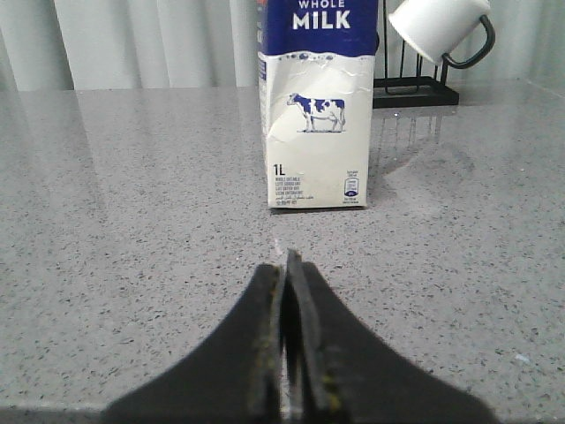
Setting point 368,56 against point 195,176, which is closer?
point 368,56

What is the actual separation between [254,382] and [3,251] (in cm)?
29.4

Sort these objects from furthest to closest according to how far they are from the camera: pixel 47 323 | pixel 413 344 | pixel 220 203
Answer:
pixel 220 203, pixel 47 323, pixel 413 344

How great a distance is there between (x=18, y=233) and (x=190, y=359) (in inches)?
11.78

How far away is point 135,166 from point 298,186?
19.2 centimetres

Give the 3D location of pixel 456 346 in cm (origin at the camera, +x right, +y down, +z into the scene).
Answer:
(8.0, 7.0, 20.2)

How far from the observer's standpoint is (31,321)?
22.8 cm

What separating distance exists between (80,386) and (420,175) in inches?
11.69

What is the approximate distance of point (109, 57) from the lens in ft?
2.392

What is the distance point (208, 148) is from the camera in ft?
1.520

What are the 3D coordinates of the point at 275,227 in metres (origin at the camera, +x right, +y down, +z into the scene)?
(-0.005, 0.023, 0.305)

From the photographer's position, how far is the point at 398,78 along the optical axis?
68.4cm

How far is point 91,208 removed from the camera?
13.60 inches

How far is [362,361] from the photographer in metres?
0.067

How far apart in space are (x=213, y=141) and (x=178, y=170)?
0.083 metres

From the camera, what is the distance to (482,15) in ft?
1.657

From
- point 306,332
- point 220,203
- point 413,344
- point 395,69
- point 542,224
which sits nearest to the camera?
point 306,332

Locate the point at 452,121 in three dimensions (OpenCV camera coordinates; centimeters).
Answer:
(19.9, -8.5, 51.4)

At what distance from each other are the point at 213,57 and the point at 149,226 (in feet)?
1.607

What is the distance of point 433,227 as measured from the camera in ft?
0.977

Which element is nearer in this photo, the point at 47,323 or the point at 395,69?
the point at 47,323

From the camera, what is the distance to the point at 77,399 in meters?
0.184
